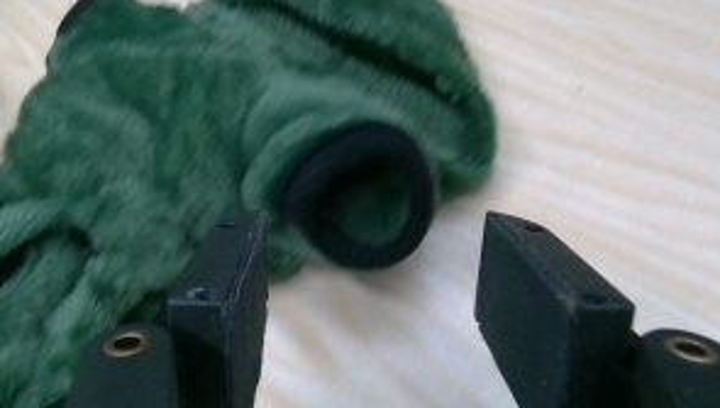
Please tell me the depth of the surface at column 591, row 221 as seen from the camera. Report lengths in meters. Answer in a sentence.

From the lens, the surface at column 591, row 221 is about 0.185 m away.

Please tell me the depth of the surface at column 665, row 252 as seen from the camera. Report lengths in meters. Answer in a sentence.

From the lens, the surface at column 665, row 252 is about 0.178 m away.

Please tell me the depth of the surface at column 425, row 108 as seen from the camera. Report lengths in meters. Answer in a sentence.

From the lens, the surface at column 425, row 108 is about 0.192 m away.

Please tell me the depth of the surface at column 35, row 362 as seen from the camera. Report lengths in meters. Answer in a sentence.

From the lens, the surface at column 35, row 362 is about 0.130 m away.

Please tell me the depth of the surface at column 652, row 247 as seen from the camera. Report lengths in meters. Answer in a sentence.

From the lens, the surface at column 652, row 247 is about 0.179 m away.

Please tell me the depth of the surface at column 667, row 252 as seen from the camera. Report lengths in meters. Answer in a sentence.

From the lens, the surface at column 667, row 252 is about 0.178 m away.

